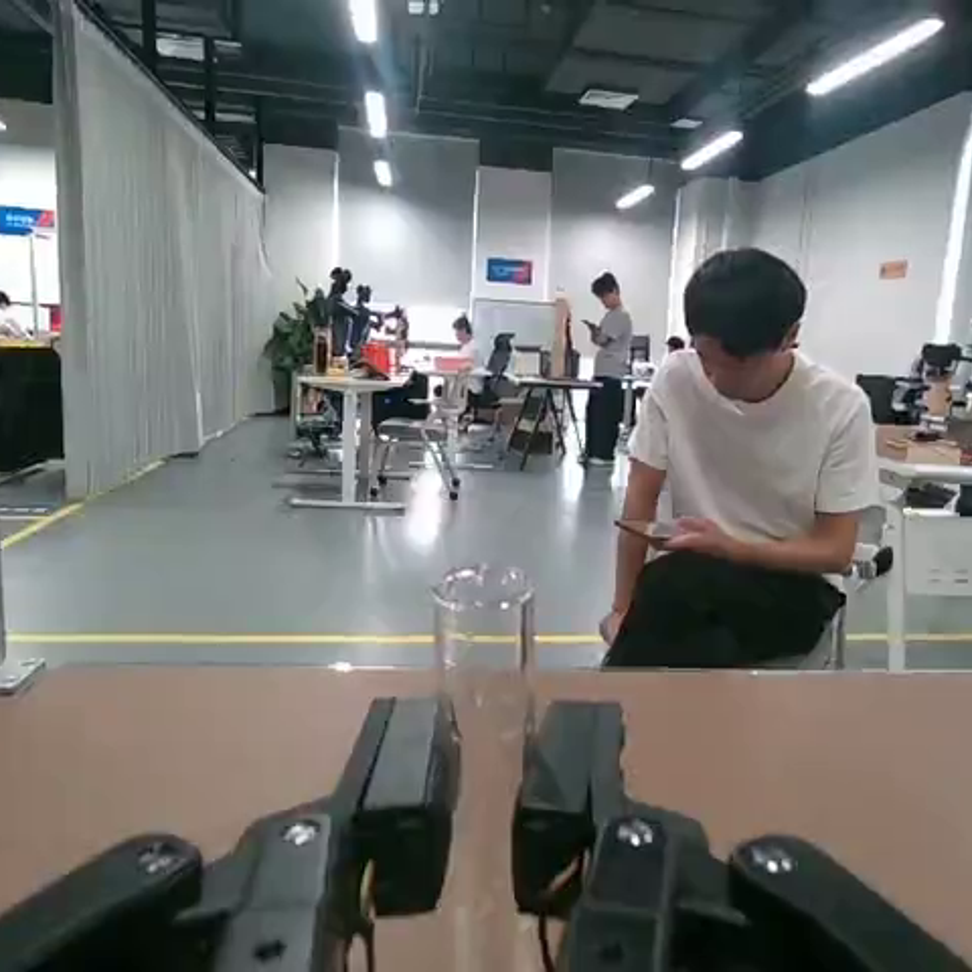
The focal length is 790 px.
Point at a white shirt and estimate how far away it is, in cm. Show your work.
Location: (756, 466)
Endpoints: (630, 443), (873, 452)
Span in the image = √((873 − 630)² + (452 − 443)²) = 243 px
Physical span ≈ 45.8 cm
Depth = focal length × physical span ÷ span in the image = 790 × 45.8 ÷ 243 = 148.9 cm
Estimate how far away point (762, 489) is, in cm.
145.7
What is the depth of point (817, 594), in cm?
147.5
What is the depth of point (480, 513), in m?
4.554
